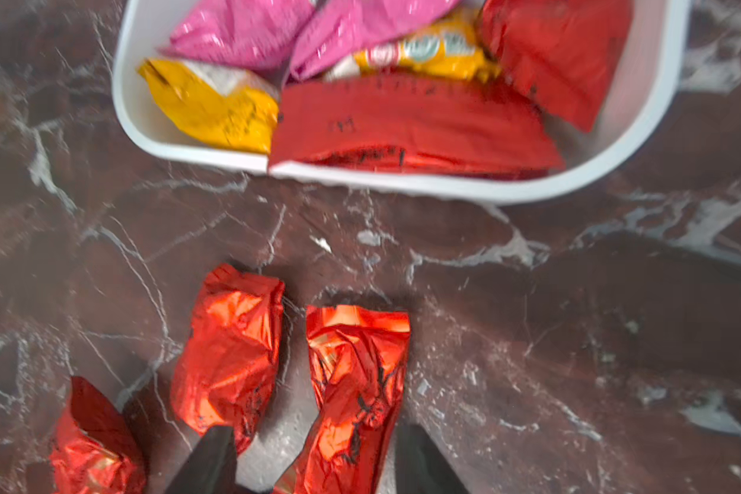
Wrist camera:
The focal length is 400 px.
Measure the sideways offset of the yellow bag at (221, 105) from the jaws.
Taken left-right from the claw, the yellow bag at (221, 105) is located 4.8 cm to the left.
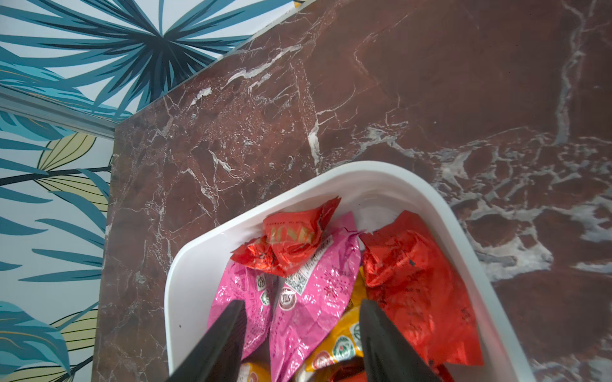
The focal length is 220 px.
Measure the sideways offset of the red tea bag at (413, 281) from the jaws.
Taken left-right from the claw, the red tea bag at (413, 281) is located 6.9 cm to the right.
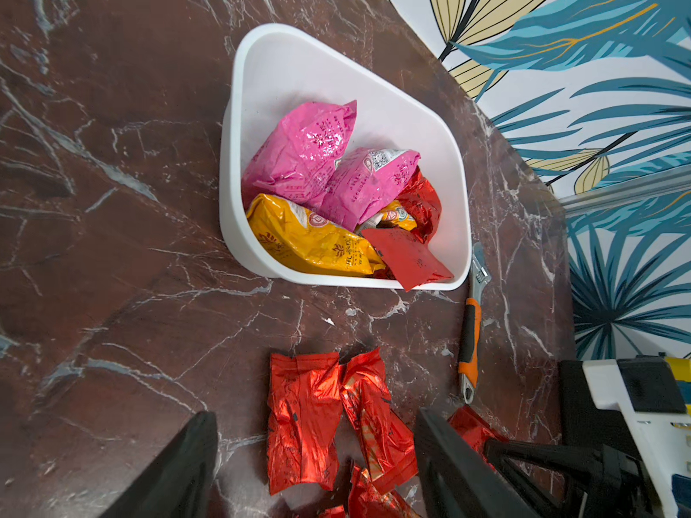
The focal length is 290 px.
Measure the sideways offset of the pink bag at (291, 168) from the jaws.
Taken left-right from the claw, the pink bag at (291, 168) is located 1.5 cm to the left.
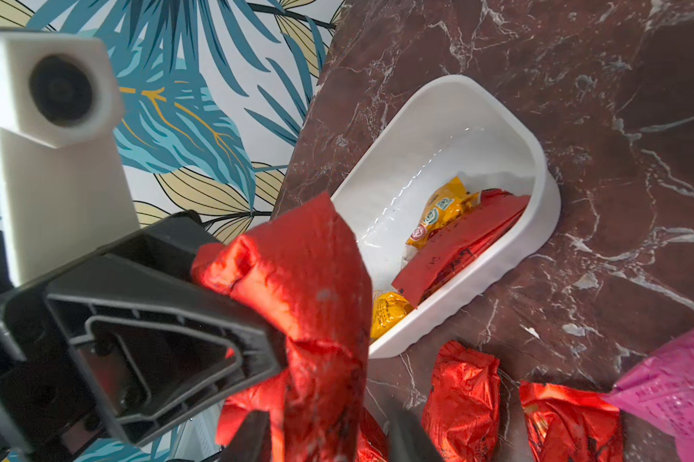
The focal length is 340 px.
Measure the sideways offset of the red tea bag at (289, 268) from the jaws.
Taken left-right from the claw, the red tea bag at (289, 268) is located 1.2 cm to the left.
